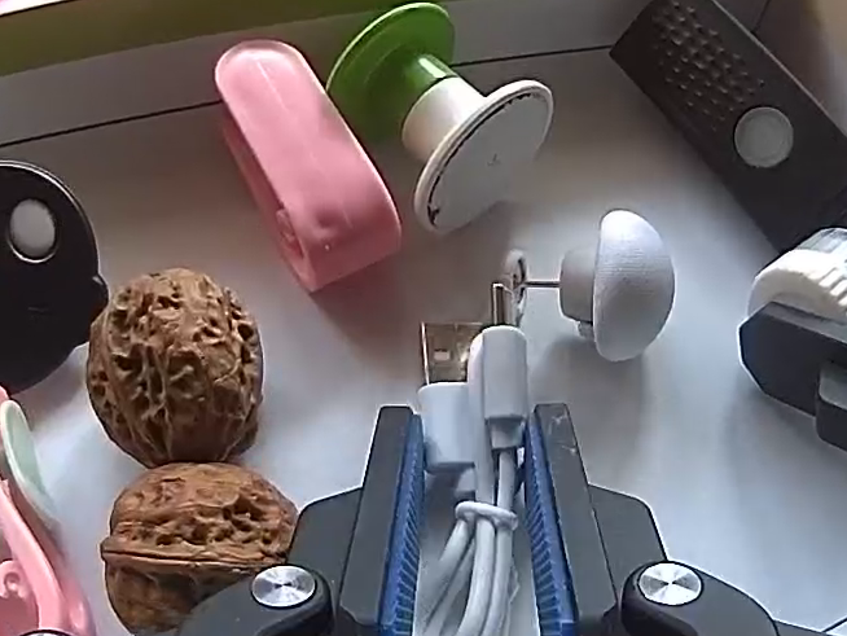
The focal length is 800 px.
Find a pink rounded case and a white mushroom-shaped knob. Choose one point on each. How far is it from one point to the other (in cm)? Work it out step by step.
Pink rounded case: pixel (303, 165), depth ≈ 13.4 cm
White mushroom-shaped knob: pixel (618, 288), depth ≈ 12.8 cm
Difference across the image ≈ 5.6 cm
Depth difference = 13.4 - 12.8 = 0.6 cm
Total distance = √(difference across the image² + depth difference²) = √(5.6² + 0.6²) = 5.6 cm
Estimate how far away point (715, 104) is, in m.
0.161
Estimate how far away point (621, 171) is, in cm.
17.1
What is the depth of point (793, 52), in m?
0.194
